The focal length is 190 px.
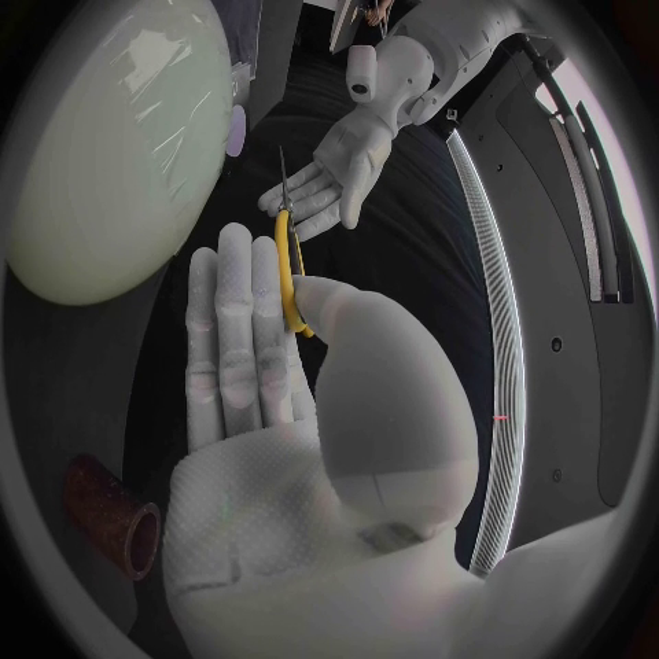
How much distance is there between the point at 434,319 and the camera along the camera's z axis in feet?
2.828

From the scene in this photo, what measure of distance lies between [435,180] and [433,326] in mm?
1114

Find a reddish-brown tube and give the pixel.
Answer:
[117, 515]

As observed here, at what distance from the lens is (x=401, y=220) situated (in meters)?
0.913

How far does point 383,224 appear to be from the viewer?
0.856m

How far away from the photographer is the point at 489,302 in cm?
106.7

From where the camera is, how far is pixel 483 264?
44.58 inches

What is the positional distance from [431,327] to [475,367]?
0.471m

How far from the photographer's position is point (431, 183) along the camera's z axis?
115.2 cm

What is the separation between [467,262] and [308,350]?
4.246 feet

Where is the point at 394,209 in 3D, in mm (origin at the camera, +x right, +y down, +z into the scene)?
(395, -537, 912)

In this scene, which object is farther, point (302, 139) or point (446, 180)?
point (446, 180)

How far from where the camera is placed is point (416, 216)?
975mm

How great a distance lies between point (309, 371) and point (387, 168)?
1.121 metres

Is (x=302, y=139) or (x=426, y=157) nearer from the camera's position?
(x=302, y=139)

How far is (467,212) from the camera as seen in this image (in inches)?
50.92

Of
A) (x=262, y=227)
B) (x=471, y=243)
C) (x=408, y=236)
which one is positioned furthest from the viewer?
(x=471, y=243)

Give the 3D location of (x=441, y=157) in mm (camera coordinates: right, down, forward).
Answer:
(1244, -1461, 1401)
